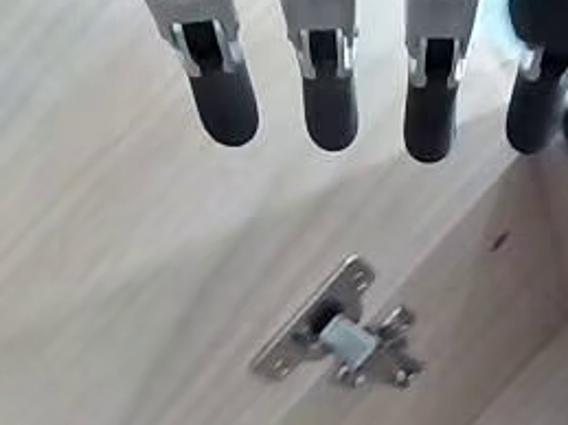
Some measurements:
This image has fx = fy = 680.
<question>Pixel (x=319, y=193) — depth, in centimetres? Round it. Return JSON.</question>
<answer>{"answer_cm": 34}</answer>
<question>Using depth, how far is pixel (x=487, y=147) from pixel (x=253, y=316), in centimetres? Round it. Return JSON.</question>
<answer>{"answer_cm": 17}</answer>
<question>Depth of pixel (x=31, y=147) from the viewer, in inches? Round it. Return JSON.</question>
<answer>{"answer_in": 10}</answer>
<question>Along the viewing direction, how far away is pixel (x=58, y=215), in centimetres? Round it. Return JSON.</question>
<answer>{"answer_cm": 26}</answer>
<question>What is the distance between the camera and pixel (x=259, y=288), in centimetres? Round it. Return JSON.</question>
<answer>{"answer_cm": 34}</answer>
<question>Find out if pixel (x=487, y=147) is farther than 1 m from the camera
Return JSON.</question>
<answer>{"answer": false}</answer>
